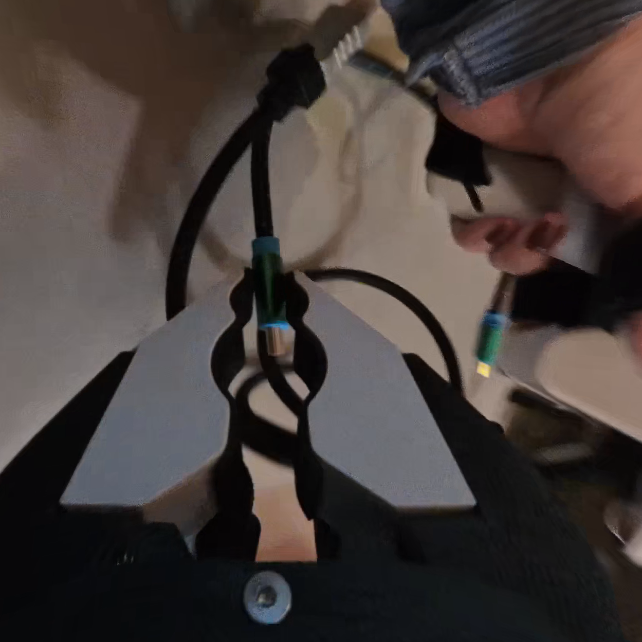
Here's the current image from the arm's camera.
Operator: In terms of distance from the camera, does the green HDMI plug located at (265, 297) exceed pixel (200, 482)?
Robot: Yes
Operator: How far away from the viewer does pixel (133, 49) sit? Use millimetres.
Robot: The distance between the lens and pixel (133, 49) is 130 mm.
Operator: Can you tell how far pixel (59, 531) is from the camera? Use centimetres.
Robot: Looking through the camera, pixel (59, 531) is about 5.7 cm away.
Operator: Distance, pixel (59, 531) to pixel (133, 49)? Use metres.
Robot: distance from pixel (59, 531) to pixel (133, 49) is roughly 0.146 m
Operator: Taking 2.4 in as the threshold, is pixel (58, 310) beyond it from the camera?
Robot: Yes
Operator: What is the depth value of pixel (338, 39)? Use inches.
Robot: From the viewpoint of this photo, pixel (338, 39) is 7.6 in away.
